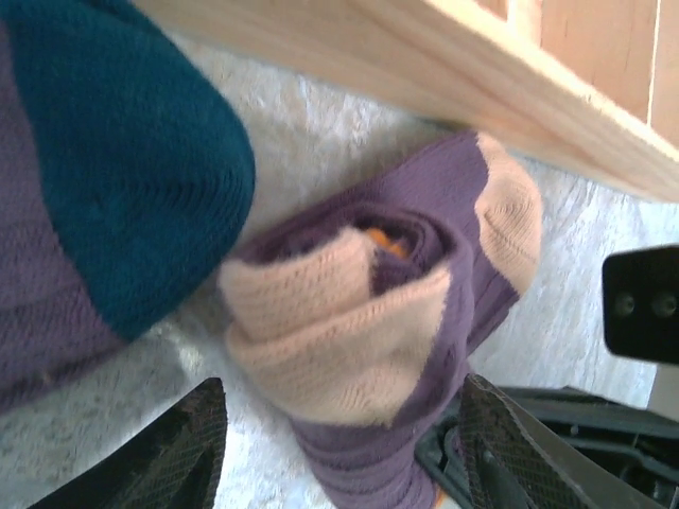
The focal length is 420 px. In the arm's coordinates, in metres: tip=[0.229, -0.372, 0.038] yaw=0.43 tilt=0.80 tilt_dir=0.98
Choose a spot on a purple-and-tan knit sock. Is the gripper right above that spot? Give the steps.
Purple-and-tan knit sock: at (354, 334)
Spot straight below the gripper: (344, 399)
Gap right in the picture ≈ 0.000 m
Gap up in the picture ≈ 0.017 m
Picture right, in the arm's axes = (cos(yaw), sin(yaw)) = (cos(0.43), sin(0.43)) = (0.909, 0.417)
Picture up, in the arm's axes = (-sin(yaw), cos(yaw)) = (-0.417, 0.909)
Move = gap right * picture right + gap up * picture up = 0.000 * (0.909, 0.417) + 0.017 * (-0.417, 0.909) = (-0.007, 0.015) m
Goal = tip + move = (0.229, -0.372) + (-0.007, 0.015) = (0.222, -0.357) m
Length of the move = sqrt((-0.007)^2 + 0.015^2) = 0.017 m
Lined up (within 0.02 m)? 0.017 < 0.02, so yes
